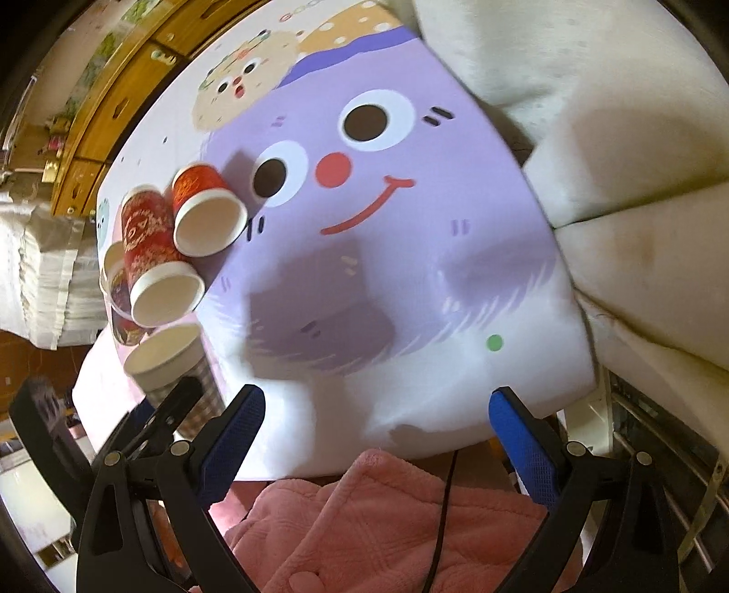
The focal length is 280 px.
Prompt: What's the length of the vector from the spot at x=411, y=349 to the mat located at x=410, y=283? No need to be exact. Don't use digits. Write "absent" for anything that's not in the picture.
Response: Two inches.

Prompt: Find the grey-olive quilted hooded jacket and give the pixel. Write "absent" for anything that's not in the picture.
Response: absent

